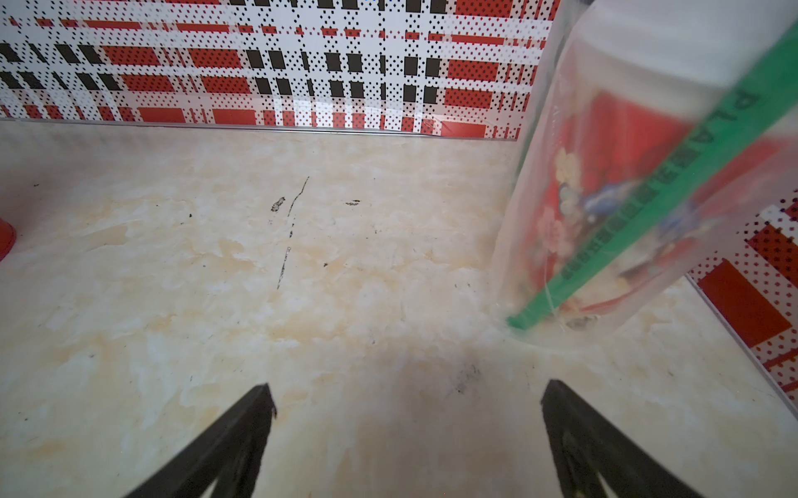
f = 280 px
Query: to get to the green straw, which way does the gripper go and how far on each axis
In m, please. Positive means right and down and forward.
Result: (+0.087, -0.075, +0.022)
